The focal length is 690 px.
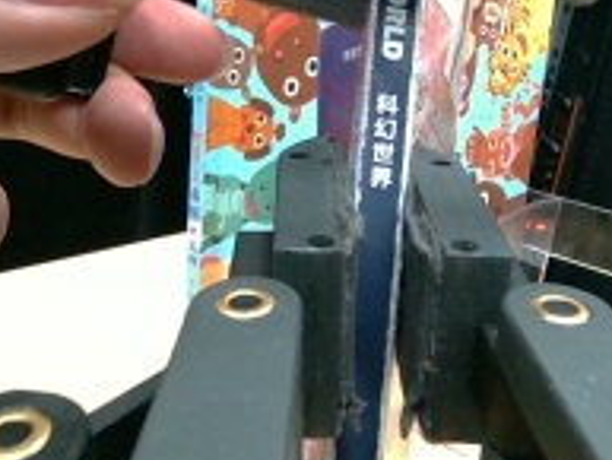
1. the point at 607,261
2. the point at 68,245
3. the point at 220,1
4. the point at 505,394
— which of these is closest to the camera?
the point at 505,394

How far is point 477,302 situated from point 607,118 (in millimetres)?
2023

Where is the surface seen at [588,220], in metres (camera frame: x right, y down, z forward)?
(0.186, -0.007, 0.454)

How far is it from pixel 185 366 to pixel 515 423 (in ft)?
0.139

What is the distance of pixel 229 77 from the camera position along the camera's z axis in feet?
0.962

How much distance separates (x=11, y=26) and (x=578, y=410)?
0.066 meters

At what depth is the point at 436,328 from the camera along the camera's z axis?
94 mm

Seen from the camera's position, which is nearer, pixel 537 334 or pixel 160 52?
pixel 537 334

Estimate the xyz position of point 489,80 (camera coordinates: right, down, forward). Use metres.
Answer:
(0.113, -0.092, 0.418)

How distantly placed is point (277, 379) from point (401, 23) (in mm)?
52

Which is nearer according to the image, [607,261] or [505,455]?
[505,455]

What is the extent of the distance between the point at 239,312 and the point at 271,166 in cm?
24.3

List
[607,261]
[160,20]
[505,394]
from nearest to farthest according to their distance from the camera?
[505,394]
[160,20]
[607,261]

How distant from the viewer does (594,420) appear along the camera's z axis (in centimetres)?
6.7

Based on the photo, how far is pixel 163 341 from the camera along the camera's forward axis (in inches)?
18.06

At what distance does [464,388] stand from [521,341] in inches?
0.78

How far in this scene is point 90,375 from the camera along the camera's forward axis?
411mm

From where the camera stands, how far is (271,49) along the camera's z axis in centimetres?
30.4

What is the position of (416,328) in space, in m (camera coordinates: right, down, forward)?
(0.016, 0.014, 0.099)

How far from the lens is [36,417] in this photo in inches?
2.73

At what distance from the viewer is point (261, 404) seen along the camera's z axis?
6.7 cm

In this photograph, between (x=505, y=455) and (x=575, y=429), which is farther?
(x=505, y=455)

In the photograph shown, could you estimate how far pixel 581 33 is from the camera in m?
1.912
